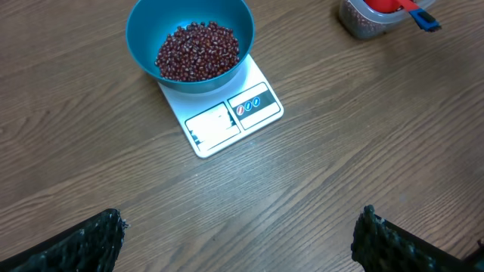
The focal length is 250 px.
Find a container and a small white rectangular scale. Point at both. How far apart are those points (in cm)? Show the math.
Container: at (365, 22), depth ≈ 39.9 cm
Small white rectangular scale: at (221, 114), depth ≈ 37.4 cm
Offset in the image plane ≈ 28.0 cm
Depth offset = 39.9 - 37.4 = 2.5 cm
Straight-line distance = sqrt(offset in the image plane^2 + depth offset^2) = sqrt(28.0^2 + 2.5^2) = 28.1 cm
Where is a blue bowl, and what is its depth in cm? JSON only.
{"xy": [156, 15], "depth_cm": 35.7}
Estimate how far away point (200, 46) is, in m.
0.362
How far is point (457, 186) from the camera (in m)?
0.377
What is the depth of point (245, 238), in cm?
34.1
